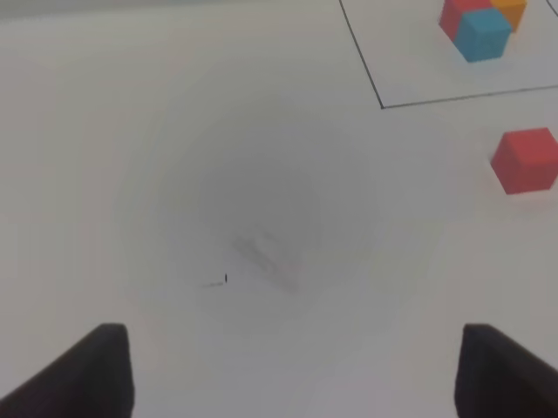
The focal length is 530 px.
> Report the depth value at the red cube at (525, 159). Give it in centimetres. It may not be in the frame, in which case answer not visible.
42.9 cm.
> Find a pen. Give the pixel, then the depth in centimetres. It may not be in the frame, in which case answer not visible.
not visible
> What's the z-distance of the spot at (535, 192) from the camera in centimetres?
45.1 cm.
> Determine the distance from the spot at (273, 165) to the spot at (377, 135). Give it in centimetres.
10.5 cm.
